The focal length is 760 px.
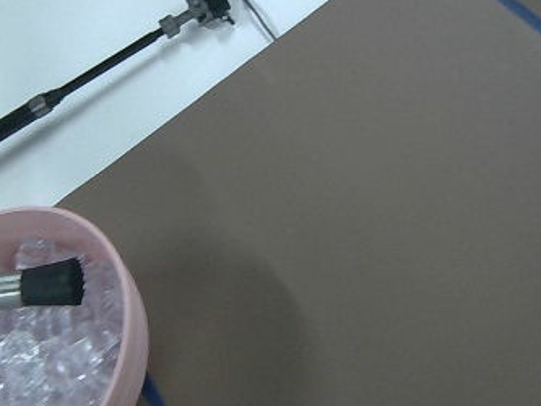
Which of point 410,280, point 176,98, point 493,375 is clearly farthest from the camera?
point 176,98

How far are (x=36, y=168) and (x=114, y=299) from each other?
22.0 cm

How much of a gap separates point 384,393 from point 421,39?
286mm

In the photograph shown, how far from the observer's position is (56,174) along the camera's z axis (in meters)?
0.68

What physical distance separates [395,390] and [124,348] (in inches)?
6.94

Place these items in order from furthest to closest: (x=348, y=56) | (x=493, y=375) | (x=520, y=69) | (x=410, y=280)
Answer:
(x=348, y=56) → (x=520, y=69) → (x=410, y=280) → (x=493, y=375)

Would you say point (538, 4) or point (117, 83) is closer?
point (538, 4)

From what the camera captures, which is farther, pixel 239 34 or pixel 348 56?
pixel 239 34

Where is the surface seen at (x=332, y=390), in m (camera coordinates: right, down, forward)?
(0.042, 0.126, 0.515)

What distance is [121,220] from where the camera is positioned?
24.69 inches

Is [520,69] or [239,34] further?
[239,34]

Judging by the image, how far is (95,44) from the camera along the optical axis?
764mm

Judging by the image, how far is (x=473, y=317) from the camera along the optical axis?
1.655 ft

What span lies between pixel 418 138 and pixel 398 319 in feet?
0.46

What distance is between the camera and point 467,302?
50.9 centimetres

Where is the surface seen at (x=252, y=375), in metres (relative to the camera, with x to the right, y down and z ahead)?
(-0.012, 0.120, 0.537)

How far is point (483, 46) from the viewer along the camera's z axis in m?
0.59

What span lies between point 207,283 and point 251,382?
3.31 inches

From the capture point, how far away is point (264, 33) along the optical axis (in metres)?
0.70

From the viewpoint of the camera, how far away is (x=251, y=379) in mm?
536

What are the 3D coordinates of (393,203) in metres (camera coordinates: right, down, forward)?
(0.092, 0.001, 0.557)

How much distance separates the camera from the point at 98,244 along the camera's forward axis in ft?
1.73

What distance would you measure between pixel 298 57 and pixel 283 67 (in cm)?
1.5
